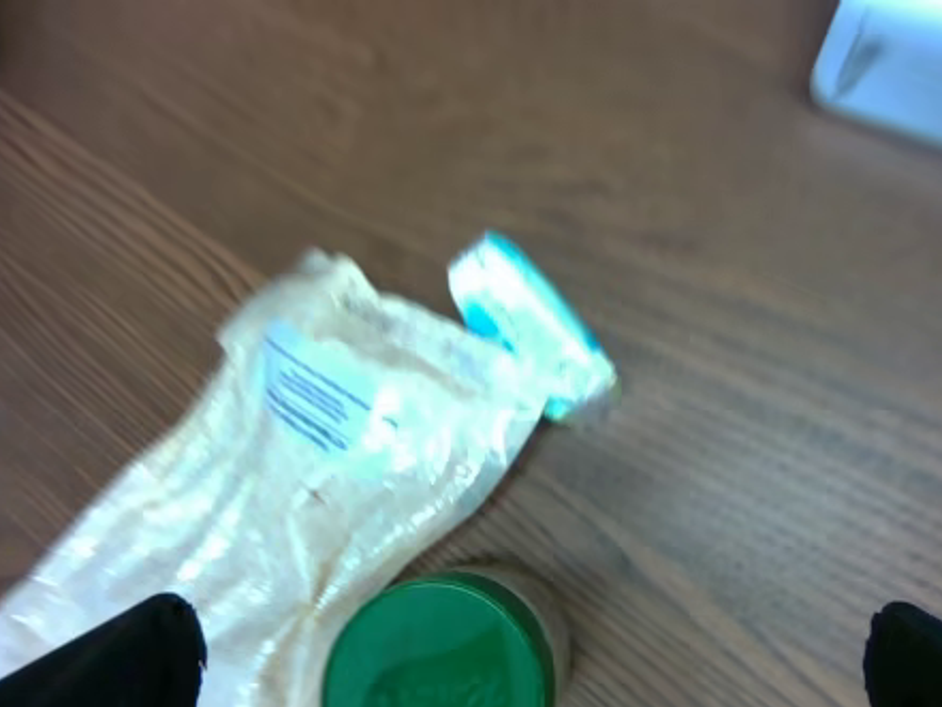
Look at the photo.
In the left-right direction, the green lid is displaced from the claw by 1.2 inches to the left.
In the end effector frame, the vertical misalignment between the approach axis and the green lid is 3.5 inches down.
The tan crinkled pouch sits 7.0 inches from the gripper's fingertips.
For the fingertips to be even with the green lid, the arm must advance 2.7 inches.
